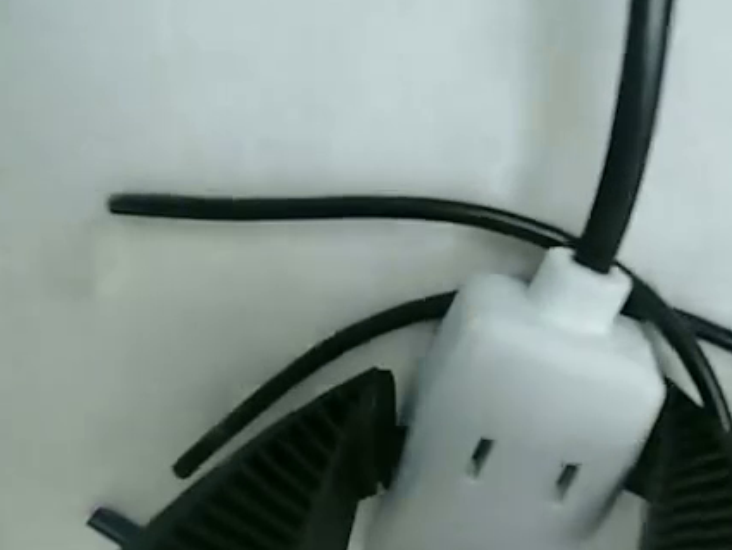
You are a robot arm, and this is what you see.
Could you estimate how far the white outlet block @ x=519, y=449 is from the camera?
0.105 m

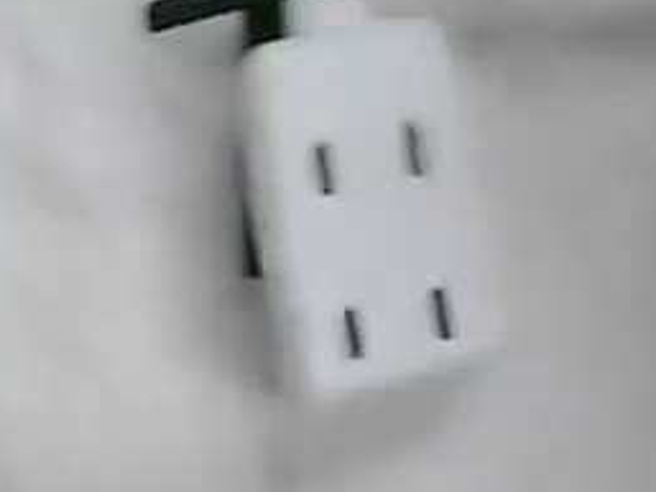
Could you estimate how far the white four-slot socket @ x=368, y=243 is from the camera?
0.169 m

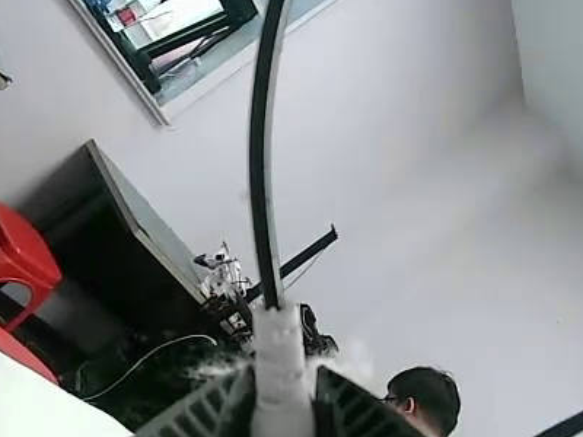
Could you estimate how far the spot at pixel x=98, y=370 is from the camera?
2.258 m

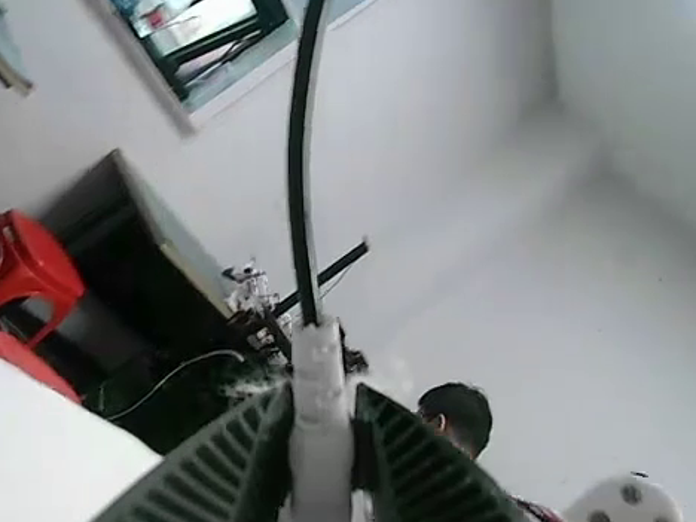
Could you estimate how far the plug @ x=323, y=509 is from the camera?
0.115 m

